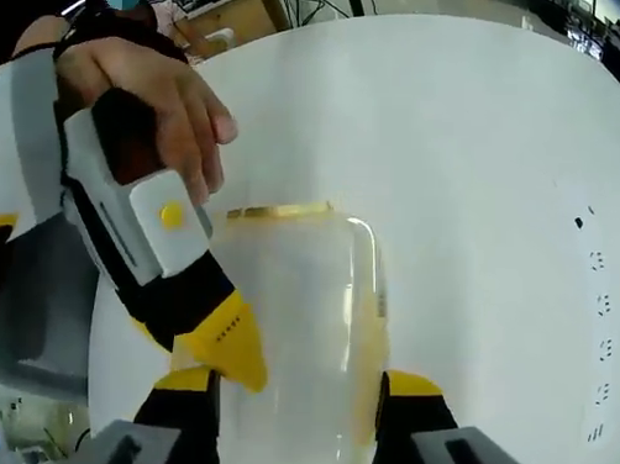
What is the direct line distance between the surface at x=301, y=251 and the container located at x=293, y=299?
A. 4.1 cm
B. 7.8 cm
A

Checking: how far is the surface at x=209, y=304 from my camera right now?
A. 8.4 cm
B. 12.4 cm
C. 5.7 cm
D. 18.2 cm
A

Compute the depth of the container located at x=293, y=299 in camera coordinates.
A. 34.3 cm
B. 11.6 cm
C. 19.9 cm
C

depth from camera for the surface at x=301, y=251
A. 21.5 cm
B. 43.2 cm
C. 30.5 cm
A

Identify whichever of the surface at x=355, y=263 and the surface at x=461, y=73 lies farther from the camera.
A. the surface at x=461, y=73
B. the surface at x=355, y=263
A

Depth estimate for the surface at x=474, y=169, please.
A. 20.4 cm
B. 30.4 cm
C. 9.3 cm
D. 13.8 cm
A

